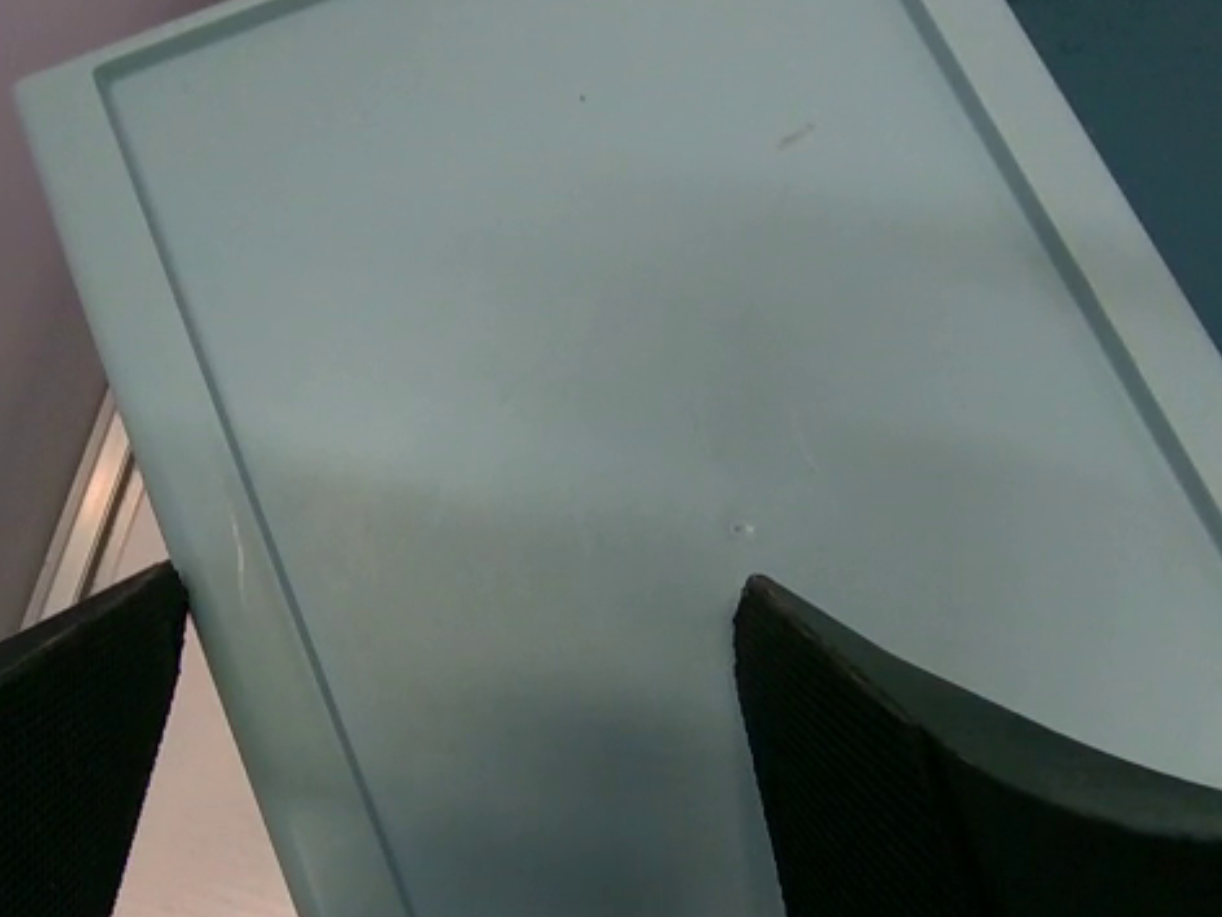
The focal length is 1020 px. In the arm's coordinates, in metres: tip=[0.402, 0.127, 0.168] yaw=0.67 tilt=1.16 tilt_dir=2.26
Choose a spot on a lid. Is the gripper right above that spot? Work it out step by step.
Lid: at (653, 338)
Where the gripper would land: (453, 590)
Offset right in the image ≈ 0.030 m
Offset up in the image ≈ 0.040 m
Image right, in the arm's axes = (cos(yaw), sin(yaw)) = (cos(0.67), sin(0.67)) = (0.784, 0.621)
Image up, in the arm's axes = (-sin(yaw), cos(yaw)) = (-0.621, 0.784)
Move = offset right × image right + offset up × image up = 0.030 × (0.784, 0.621) + 0.040 × (-0.621, 0.784) = (-0.001, 0.050) m
New position = tip + move = (0.402, 0.127) + (-0.001, 0.050) = (0.401, 0.177) m
Distance to move = √((-0.001)² + 0.050²) = 0.050 m
Lined up (within 0.02 m)? 0.050 ≥ 0.02, so no
